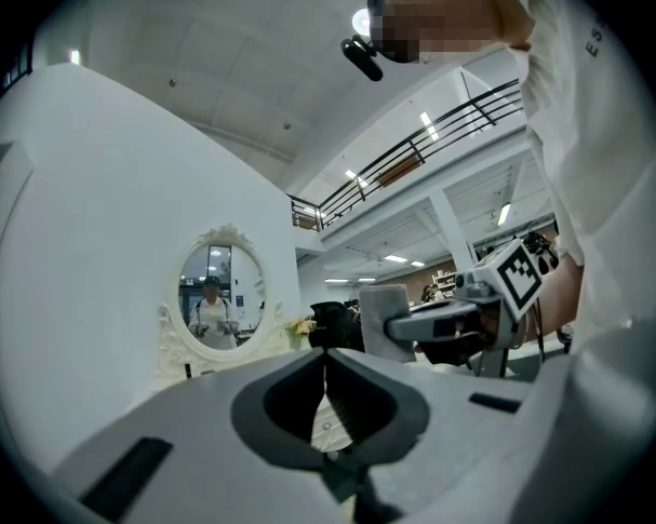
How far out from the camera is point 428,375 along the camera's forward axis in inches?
2.40

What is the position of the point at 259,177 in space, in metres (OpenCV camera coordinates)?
(-0.547, -0.685, 1.177)

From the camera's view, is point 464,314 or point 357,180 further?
point 357,180

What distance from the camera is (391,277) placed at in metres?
5.405

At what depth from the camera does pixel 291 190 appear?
15.795 ft

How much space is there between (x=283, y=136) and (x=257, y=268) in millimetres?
4582

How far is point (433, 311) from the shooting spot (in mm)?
166

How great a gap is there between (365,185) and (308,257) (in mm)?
2211

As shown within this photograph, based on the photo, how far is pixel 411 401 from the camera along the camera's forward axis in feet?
0.151

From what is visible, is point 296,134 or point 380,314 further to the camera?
point 296,134

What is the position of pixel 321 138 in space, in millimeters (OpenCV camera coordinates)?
(-167, -3215, 3665)

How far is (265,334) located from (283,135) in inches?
194.30

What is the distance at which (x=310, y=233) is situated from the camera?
11.781ft

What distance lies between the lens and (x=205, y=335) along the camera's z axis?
619 millimetres

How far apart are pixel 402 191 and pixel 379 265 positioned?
119.42 inches

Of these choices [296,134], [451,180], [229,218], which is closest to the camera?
[229,218]

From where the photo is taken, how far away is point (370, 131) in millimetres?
3337

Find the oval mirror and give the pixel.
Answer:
(222, 290)
